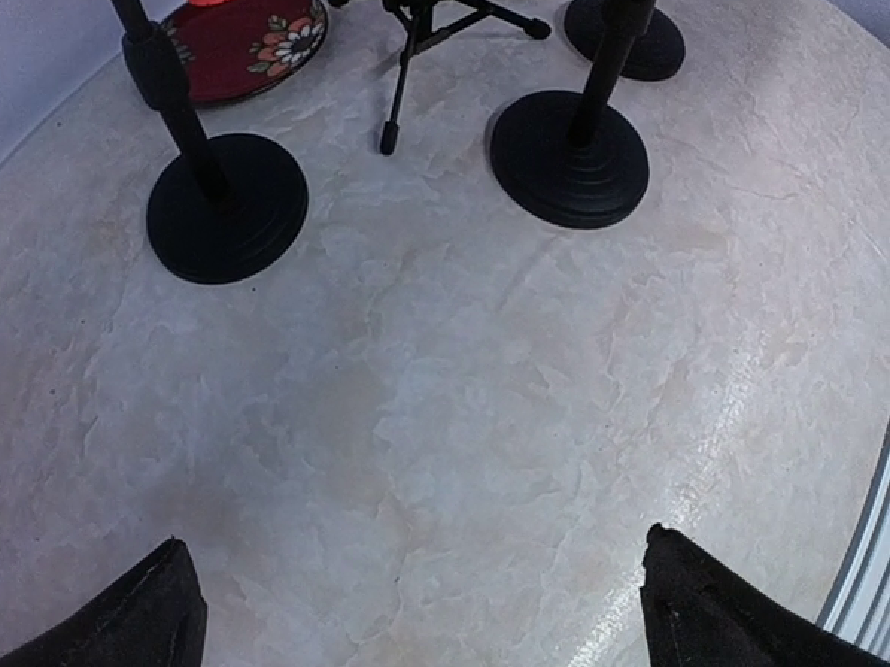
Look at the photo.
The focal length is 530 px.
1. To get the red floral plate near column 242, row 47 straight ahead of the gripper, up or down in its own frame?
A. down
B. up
B
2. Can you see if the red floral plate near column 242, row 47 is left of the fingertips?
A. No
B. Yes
B
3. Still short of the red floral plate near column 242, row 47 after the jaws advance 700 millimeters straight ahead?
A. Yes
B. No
B
